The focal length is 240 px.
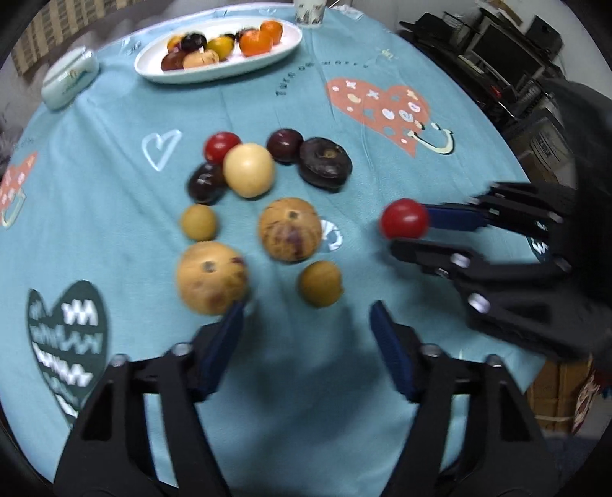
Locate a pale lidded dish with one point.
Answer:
(70,78)

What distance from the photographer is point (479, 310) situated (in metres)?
0.078

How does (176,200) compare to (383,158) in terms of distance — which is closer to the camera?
(176,200)

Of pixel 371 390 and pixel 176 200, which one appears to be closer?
pixel 371 390

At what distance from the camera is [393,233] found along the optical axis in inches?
5.39

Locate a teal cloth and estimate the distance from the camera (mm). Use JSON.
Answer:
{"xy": [115, 214], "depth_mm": 149}

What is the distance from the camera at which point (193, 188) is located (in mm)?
150

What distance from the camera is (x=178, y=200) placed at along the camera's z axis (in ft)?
0.534

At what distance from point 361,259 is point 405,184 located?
0.091 m

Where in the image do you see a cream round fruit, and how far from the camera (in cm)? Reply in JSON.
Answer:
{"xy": [249, 169], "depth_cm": 15.1}

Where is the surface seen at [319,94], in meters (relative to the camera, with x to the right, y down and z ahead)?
(0.015, -0.169, 0.230)

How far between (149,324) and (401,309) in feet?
0.593

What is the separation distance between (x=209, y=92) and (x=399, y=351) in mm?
288

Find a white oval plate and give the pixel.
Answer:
[160, 73]

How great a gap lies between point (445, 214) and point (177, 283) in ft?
0.563

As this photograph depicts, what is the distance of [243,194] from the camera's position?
162mm

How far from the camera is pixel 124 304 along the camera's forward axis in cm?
12.8

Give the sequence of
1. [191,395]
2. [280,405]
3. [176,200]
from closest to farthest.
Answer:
[191,395]
[280,405]
[176,200]

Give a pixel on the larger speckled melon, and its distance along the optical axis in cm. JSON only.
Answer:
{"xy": [212, 277], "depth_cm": 11.9}

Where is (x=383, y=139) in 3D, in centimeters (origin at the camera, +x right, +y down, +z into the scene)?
(8.1, -10.8, 21.9)

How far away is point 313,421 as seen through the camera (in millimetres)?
121

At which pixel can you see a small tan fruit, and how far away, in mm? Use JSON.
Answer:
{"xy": [320, 283], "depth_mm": 139}

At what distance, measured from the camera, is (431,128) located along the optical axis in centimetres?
24.5
